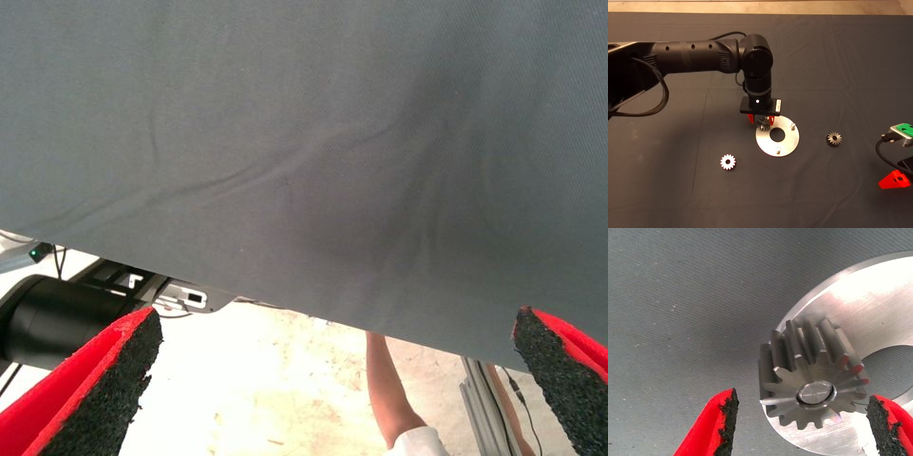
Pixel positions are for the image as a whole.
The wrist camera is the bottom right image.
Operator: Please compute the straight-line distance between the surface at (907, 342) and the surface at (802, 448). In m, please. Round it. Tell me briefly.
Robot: Just about 0.09 m.
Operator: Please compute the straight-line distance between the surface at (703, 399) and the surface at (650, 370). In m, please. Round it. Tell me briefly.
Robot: Just about 0.03 m.
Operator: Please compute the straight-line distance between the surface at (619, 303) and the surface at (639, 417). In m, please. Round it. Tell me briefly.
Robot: Just about 0.07 m.
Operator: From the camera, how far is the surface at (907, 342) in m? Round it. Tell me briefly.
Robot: The surface at (907, 342) sits about 0.11 m away.
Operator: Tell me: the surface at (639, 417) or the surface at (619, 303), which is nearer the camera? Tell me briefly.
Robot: Closer: the surface at (619, 303)
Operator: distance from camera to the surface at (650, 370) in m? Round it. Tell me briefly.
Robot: The surface at (650, 370) sits about 0.12 m away.
